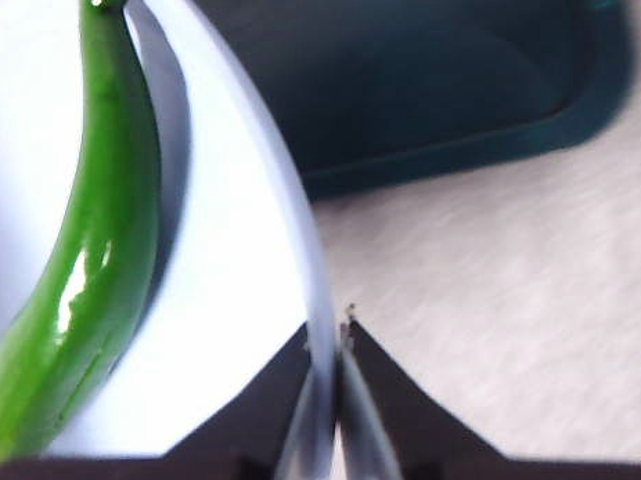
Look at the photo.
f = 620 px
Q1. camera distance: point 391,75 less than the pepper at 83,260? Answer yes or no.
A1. no

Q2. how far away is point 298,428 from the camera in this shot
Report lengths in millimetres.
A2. 94 millimetres

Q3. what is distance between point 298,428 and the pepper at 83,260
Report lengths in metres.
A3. 0.081 metres

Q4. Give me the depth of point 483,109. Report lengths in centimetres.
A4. 20.2 centimetres

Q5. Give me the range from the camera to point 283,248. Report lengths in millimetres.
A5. 135 millimetres

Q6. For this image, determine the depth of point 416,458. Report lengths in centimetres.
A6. 7.9 centimetres

